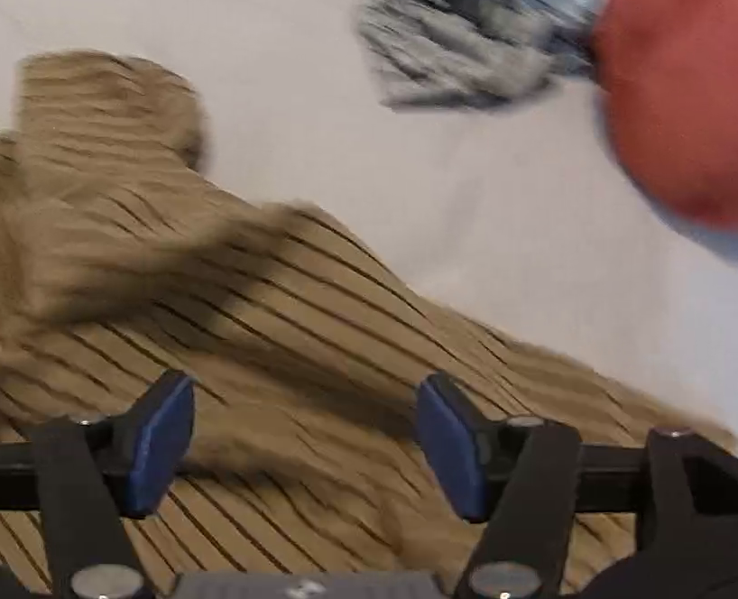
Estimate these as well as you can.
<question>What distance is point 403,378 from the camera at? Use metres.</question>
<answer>That's 0.278 m.</answer>
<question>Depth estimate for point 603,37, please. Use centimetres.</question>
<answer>Point 603,37 sits about 42.6 cm away.</answer>
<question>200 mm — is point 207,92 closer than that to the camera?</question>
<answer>No</answer>
